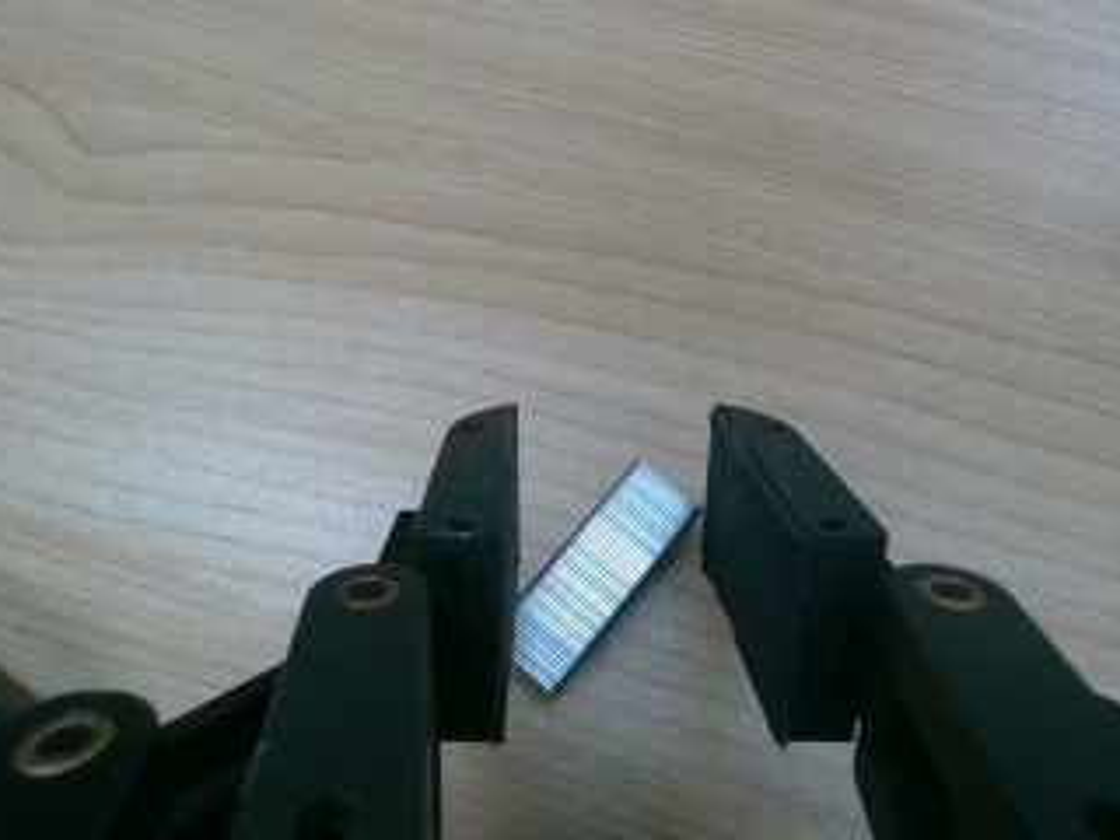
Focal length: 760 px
the metal staple channel how wide
Tell me briefly.

I'd put it at 11 millimeters.

Can you estimate how long the metal staple channel is? Tell me briefly.

Best guess, 33 millimeters.

How far off is the metal staple channel from whoever took this picture? Tell me briefly.

It's 112 millimeters away.

